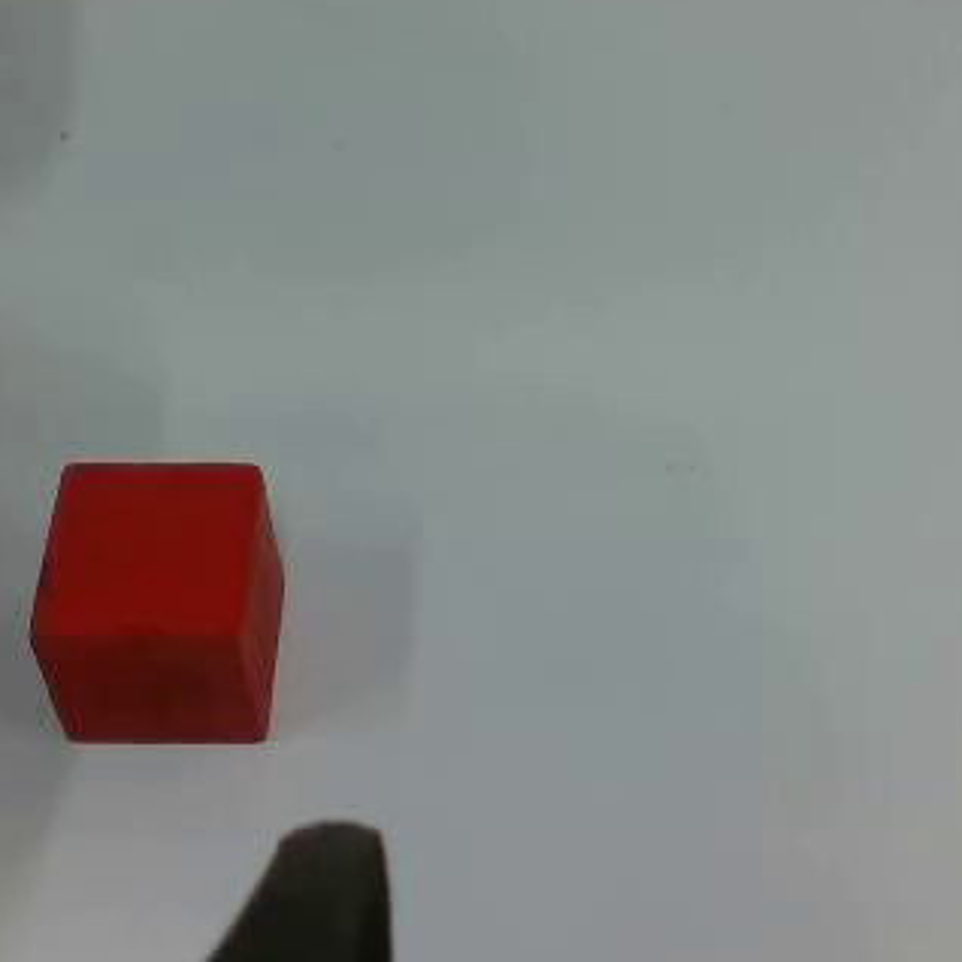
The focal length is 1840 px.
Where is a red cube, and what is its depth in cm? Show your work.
Pixel: (161, 603)
Endpoints: (157, 464), (157, 742)
Size in the image = 742 - 464 = 278 px
Actual size ~ 6.7 cm
Distance from the camera = focal length * actual size / size in the image = 1840 * 6.7 / 278 = 44.3 cm
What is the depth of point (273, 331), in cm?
53.3
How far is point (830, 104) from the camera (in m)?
0.585
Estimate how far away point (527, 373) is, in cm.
51.8
